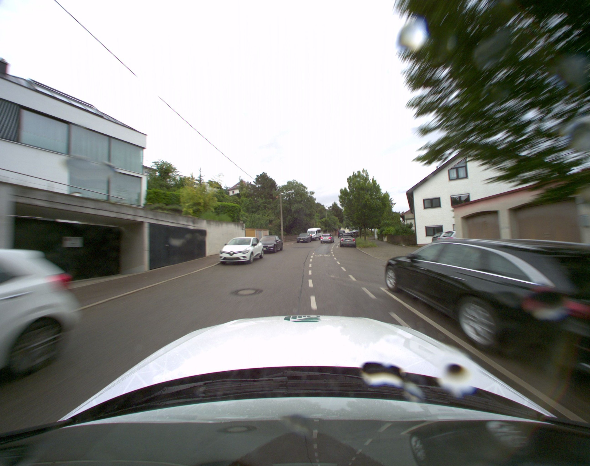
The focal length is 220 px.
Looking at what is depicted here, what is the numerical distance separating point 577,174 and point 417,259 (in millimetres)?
3745

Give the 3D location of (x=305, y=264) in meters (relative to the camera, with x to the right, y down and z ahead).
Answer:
(0.35, 1.72, 11.64)

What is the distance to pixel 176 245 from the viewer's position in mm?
12555

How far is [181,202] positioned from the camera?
1866cm

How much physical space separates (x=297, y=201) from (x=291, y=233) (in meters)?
6.98

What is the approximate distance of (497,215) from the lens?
10.4 metres

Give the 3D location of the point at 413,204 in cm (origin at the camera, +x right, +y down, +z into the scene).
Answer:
(1150, -273, 2215)

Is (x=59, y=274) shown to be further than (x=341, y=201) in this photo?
No

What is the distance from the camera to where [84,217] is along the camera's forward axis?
798cm

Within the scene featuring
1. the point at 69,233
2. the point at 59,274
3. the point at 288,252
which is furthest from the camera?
the point at 288,252

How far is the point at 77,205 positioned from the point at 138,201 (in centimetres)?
1619

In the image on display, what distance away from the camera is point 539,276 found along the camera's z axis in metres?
2.44

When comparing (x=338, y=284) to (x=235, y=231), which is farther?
(x=235, y=231)

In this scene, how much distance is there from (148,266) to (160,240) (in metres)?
1.47

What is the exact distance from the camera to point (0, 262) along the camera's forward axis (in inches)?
94.5

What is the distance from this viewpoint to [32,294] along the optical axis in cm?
257

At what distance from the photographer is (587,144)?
367 centimetres

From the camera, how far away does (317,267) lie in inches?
428

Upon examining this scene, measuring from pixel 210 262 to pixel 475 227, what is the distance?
48.1ft

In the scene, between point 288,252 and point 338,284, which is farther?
point 288,252

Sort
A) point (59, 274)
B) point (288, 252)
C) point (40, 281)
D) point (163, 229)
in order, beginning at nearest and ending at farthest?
point (40, 281) < point (59, 274) < point (163, 229) < point (288, 252)

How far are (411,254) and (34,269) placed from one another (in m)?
6.27

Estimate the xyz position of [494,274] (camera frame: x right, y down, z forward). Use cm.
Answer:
(255, 55, 289)
